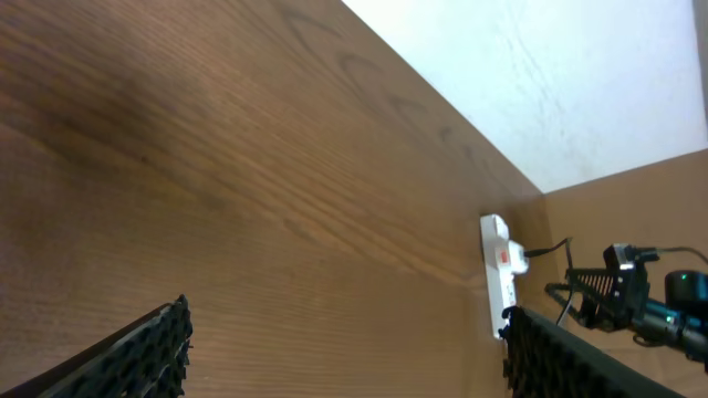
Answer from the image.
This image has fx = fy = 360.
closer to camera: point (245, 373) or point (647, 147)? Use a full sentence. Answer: Checking point (245, 373) against point (647, 147), the one with less depth is point (245, 373).
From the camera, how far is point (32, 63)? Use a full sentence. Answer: The distance between the lens and point (32, 63) is 21.4 centimetres.
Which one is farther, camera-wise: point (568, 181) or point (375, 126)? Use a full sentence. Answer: From the camera's viewpoint, the farther of point (568, 181) and point (375, 126) is point (568, 181).
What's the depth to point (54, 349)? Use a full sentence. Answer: Point (54, 349) is at a depth of 19.0 centimetres.
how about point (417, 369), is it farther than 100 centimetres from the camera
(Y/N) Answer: N.
